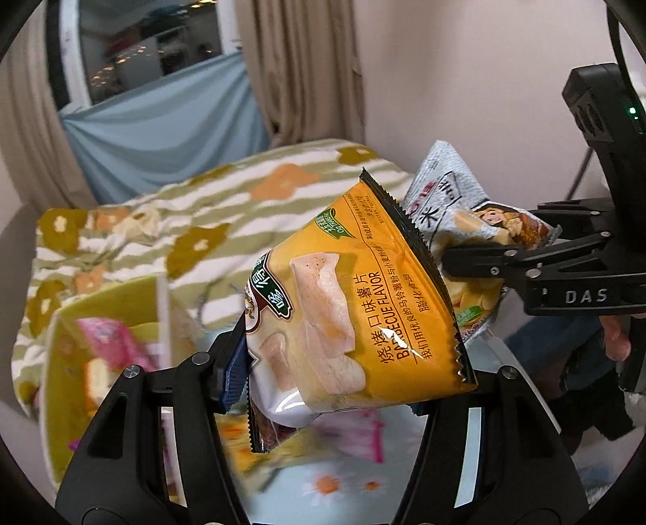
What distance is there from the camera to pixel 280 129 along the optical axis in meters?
1.193

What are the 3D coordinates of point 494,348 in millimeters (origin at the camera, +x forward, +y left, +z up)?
(263, -241, -139)

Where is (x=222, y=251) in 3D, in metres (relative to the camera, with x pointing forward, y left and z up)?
(0.696, 0.294, -0.007)

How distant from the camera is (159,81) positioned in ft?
2.932

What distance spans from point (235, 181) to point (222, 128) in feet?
1.826

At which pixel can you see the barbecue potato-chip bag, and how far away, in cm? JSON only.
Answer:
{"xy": [355, 306], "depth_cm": 7.3}

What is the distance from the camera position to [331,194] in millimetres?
888

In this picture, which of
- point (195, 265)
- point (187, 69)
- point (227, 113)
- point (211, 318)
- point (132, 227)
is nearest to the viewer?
point (211, 318)

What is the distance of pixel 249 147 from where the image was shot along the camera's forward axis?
55.65 inches

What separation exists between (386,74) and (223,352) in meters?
1.309

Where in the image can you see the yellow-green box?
(108,299)

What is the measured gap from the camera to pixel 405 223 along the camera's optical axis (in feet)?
0.309

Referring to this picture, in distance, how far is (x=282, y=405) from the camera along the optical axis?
8.1cm

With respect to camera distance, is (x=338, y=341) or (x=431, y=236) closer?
(x=338, y=341)

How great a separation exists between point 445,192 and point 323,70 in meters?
1.322

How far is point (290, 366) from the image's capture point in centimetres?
8.3

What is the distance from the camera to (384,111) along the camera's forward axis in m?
1.121

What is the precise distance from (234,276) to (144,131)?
1132 mm
